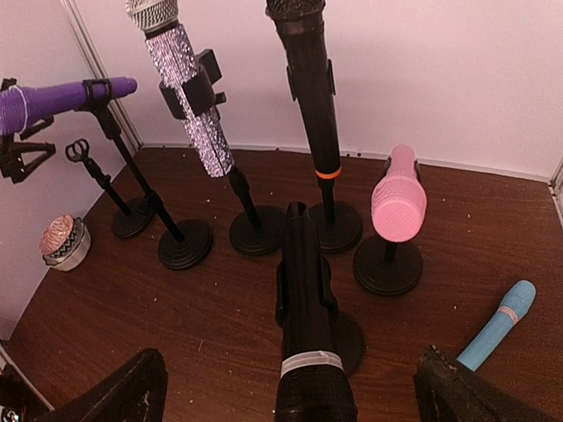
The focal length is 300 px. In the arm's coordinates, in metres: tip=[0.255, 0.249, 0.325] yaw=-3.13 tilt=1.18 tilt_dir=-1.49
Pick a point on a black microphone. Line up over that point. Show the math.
Black microphone: at (313, 389)
Where the gripper would land: (309, 391)
Gap right in the picture: about 0.002 m
Gap up in the picture: about 0.001 m
Picture right, in the arm's axes = (cos(yaw), sin(yaw)) = (cos(-3.13), sin(-3.13)) = (-1.000, -0.012)
Picture up, in the arm's axes = (-sin(yaw), cos(yaw)) = (0.012, -1.000)
Move = gap right * picture right + gap up * picture up = 0.002 * (-1.000, -0.012) + 0.001 * (0.012, -1.000) = (-0.002, -0.001) m
Goal = tip + move = (0.255, 0.249) + (-0.002, -0.001) = (0.253, 0.248) m
Distance to move = sqrt((-0.002)^2 + (-0.001)^2) = 0.002 m
Lined up already (within 0.02 m)? 0.002 < 0.02, so yes
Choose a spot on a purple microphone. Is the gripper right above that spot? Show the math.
Purple microphone: at (62, 97)
Where the gripper would land: (309, 391)
Gap right in the picture: about -0.236 m
Gap up in the picture: about 0.233 m
Picture right, in the arm's axes = (cos(yaw), sin(yaw)) = (cos(-3.13), sin(-3.13)) = (-1.000, -0.012)
Picture up, in the arm's axes = (-sin(yaw), cos(yaw)) = (0.012, -1.000)
Move = gap right * picture right + gap up * picture up = -0.236 * (-1.000, -0.012) + 0.233 * (0.012, -1.000) = (0.239, -0.230) m
Goal = tip + move = (0.255, 0.249) + (0.239, -0.230) = (0.494, 0.019) m
Distance to move = sqrt(0.239^2 + (-0.230)^2) = 0.332 m
Lined up (within 0.02 m)? 0.332 >= 0.02, so no
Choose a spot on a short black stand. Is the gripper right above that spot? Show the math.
Short black stand: at (388, 267)
Where the gripper would land: (309, 391)
Gap right in the picture: about 0.100 m
Gap up in the picture: about 0.208 m
Picture right, in the arm's axes = (cos(yaw), sin(yaw)) = (cos(-3.13), sin(-3.13)) = (-1.000, -0.012)
Picture up, in the arm's axes = (-sin(yaw), cos(yaw)) = (0.012, -1.000)
Move = gap right * picture right + gap up * picture up = 0.100 * (-1.000, -0.012) + 0.208 * (0.012, -1.000) = (-0.098, -0.209) m
Goal = tip + move = (0.255, 0.249) + (-0.098, -0.209) = (0.157, 0.040) m
Distance to move = sqrt((-0.098)^2 + (-0.209)^2) = 0.231 m
Lined up (within 0.02 m)? 0.231 >= 0.02, so no
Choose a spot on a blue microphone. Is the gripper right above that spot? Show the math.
Blue microphone: at (516, 302)
Where the gripper would land: (309, 391)
Gap right in the picture: about 0.279 m
Gap up in the picture: about 0.101 m
Picture right, in the arm's axes = (cos(yaw), sin(yaw)) = (cos(-3.13), sin(-3.13)) = (-1.000, -0.012)
Picture up, in the arm's axes = (-sin(yaw), cos(yaw)) = (0.012, -1.000)
Move = gap right * picture right + gap up * picture up = 0.279 * (-1.000, -0.012) + 0.101 * (0.012, -1.000) = (-0.278, -0.104) m
Goal = tip + move = (0.255, 0.249) + (-0.278, -0.104) = (-0.023, 0.145) m
Distance to move = sqrt((-0.278)^2 + (-0.104)^2) = 0.297 m
Lined up (within 0.02 m)? 0.297 >= 0.02, so no
